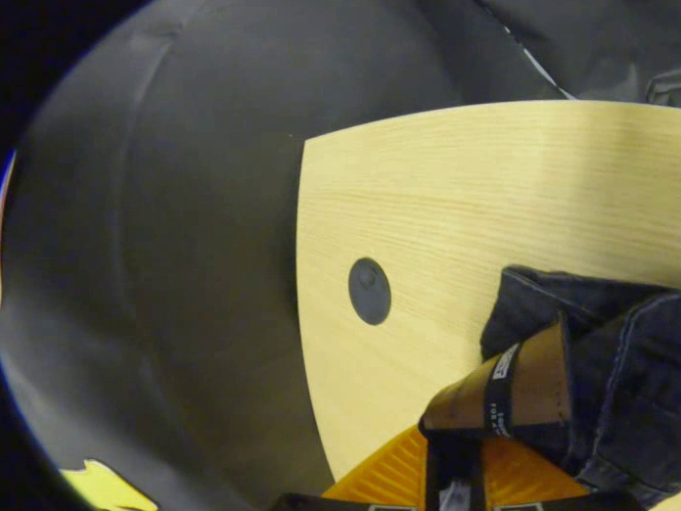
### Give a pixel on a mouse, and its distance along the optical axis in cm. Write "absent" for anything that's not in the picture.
absent

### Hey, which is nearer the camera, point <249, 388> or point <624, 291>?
point <624, 291>

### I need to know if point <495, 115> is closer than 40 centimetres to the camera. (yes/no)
yes

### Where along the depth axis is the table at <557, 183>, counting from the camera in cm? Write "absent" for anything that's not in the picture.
12.0 centimetres

